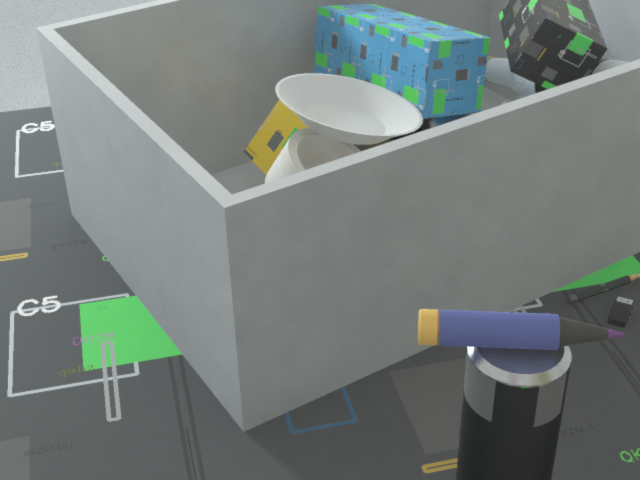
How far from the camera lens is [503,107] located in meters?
0.806

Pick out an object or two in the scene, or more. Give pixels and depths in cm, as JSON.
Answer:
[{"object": "pencil", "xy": [601, 288], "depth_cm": 95.0}, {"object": "plate", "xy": [348, 108], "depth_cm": 96.8}]

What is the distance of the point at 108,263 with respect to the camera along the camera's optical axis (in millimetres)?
1012

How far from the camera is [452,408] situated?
828 millimetres

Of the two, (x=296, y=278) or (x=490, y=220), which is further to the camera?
(x=490, y=220)

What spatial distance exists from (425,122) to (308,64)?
19.6 cm

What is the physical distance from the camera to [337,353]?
827 millimetres

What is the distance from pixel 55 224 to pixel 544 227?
527 millimetres

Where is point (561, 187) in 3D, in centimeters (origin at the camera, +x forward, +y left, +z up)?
(88.7, -21.9, 4.8)

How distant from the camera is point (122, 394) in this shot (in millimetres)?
849

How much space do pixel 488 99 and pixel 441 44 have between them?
0.373 meters

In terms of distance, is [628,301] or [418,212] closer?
[418,212]

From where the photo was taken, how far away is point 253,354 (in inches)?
30.39

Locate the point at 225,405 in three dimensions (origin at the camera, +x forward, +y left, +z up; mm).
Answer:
(829, 80, -141)

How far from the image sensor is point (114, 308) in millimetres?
949

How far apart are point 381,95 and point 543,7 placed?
0.179 metres

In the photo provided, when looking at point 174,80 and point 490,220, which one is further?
point 174,80

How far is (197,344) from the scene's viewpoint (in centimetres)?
84.2
